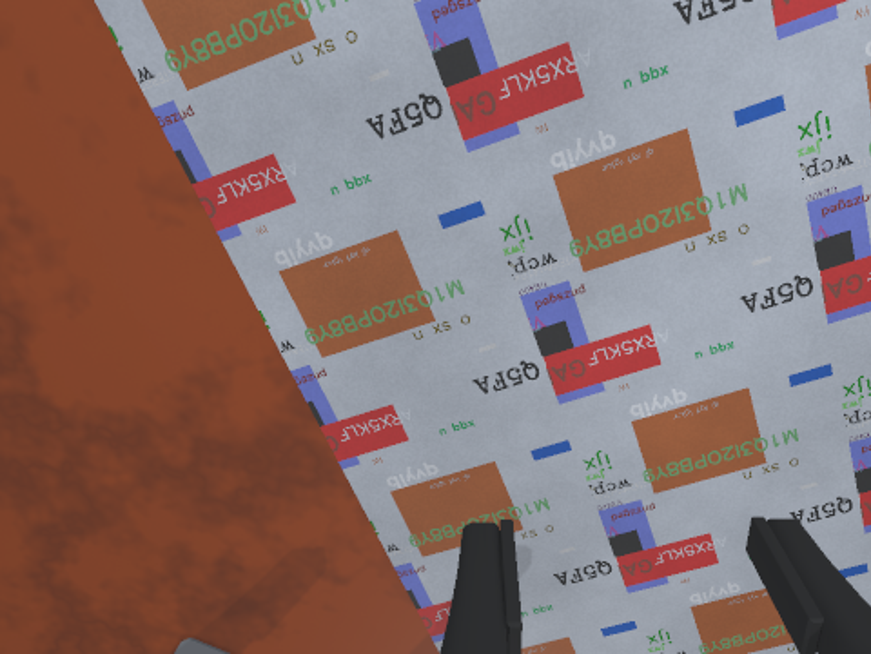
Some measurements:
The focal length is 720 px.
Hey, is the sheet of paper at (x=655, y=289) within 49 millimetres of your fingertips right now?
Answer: No
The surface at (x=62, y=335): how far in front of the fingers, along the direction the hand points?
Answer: 71 millimetres
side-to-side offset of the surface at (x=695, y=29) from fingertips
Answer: Right by 21 millimetres
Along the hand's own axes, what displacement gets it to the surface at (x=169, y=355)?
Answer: Left by 110 millimetres, then up by 3 millimetres, then forward by 71 millimetres
